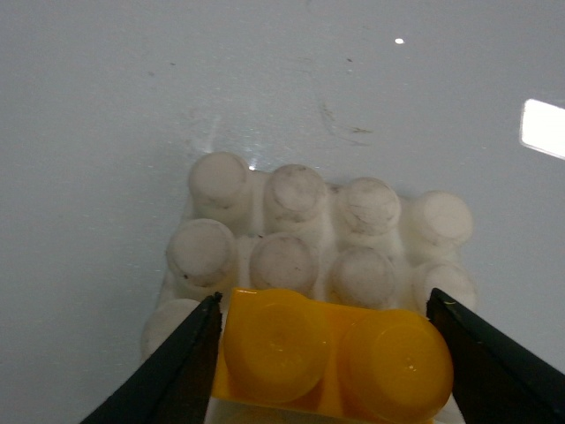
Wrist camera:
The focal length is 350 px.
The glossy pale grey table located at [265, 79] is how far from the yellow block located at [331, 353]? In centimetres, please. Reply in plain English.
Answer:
distance from the yellow block located at [331, 353] to the glossy pale grey table located at [265, 79] is roughly 16.7 cm
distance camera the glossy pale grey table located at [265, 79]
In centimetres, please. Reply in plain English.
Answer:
From the viewpoint of this photo, the glossy pale grey table located at [265, 79] is 20.7 cm away.
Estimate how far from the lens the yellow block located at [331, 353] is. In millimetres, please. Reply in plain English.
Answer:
Measured from the camera, the yellow block located at [331, 353] is 88 mm away.
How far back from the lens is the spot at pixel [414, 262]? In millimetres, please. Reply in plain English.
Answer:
The spot at pixel [414, 262] appears at a camera distance of 144 mm.
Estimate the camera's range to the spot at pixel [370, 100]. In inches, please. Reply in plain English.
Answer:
The camera is separated from the spot at pixel [370, 100] by 8.2 in.
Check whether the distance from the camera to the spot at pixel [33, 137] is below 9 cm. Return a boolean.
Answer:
False
